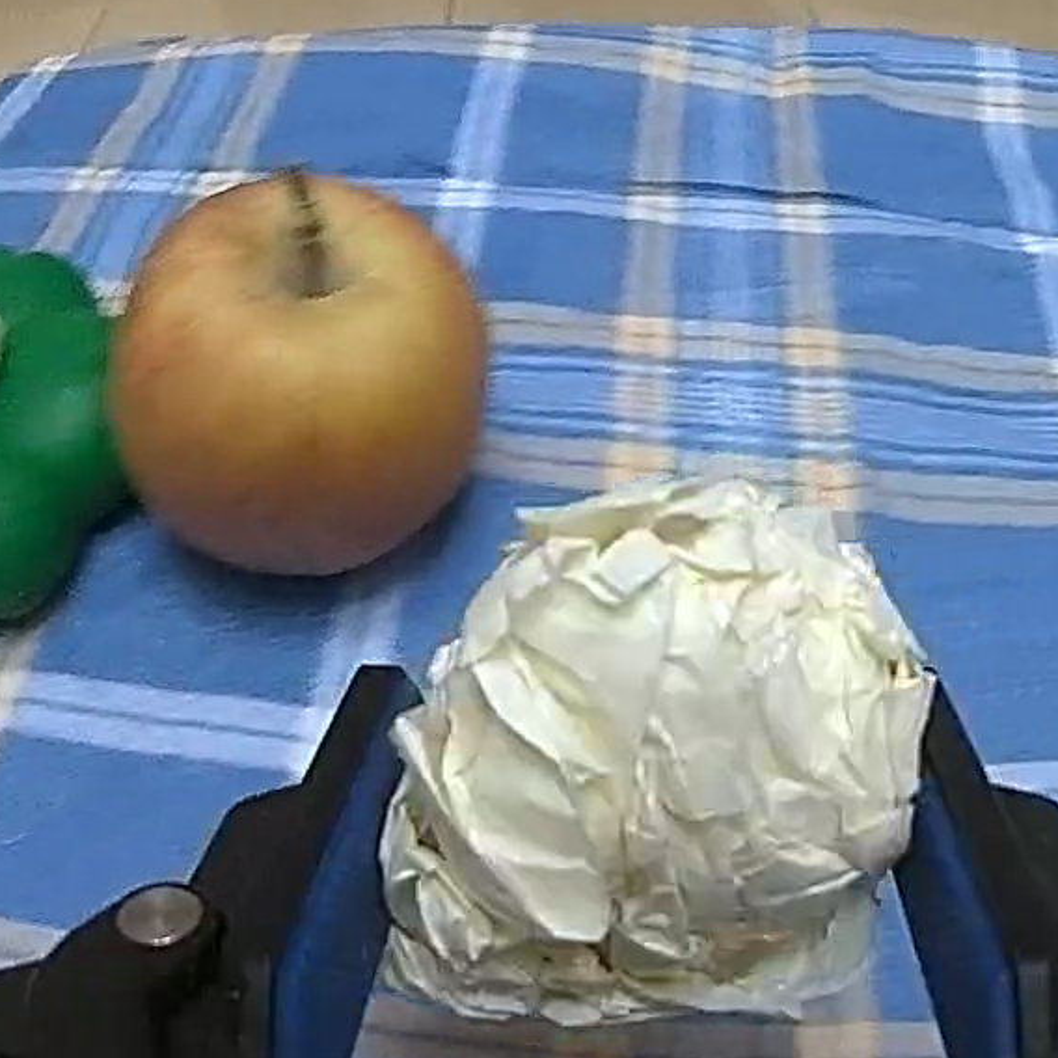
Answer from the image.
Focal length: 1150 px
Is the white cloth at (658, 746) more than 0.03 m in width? yes
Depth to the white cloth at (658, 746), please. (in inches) 3.4 in
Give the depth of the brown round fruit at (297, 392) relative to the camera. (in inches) 6.6 in
